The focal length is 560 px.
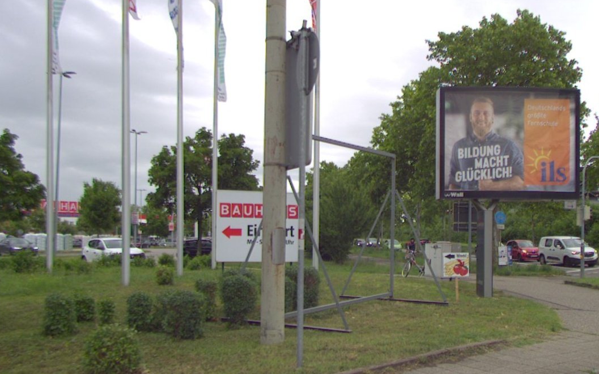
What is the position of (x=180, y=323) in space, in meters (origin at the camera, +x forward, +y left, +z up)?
(7.70, 1.62, -1.80)

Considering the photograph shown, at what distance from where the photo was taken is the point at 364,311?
10124mm

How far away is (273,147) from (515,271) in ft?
68.1

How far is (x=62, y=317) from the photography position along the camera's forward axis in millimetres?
7935

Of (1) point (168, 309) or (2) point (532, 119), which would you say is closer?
(1) point (168, 309)

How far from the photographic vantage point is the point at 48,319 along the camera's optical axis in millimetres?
7936

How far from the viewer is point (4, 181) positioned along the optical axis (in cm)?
3520

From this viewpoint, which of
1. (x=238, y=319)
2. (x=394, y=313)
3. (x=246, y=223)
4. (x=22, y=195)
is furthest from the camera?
(x=22, y=195)

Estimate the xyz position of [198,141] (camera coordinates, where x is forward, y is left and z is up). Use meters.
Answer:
(32.49, 5.65, 2.39)

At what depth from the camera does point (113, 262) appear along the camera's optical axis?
23.4 m

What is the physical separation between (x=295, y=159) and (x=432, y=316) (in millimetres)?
4016

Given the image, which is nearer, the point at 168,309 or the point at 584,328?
the point at 168,309

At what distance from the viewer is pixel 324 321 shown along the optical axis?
30.0ft

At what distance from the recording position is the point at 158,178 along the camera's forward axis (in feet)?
98.1

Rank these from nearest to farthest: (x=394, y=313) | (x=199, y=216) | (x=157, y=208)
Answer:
(x=394, y=313) → (x=199, y=216) → (x=157, y=208)

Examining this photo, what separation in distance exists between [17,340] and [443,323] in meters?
6.12

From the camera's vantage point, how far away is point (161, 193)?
30376 mm

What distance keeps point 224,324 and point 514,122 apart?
9.66 meters

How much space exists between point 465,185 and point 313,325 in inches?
297

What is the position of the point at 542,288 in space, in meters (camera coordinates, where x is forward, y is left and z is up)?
(16.33, -7.31, -2.92)

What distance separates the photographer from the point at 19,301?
10769mm

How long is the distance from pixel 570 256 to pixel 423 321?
27807 millimetres

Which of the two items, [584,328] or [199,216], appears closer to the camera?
[584,328]
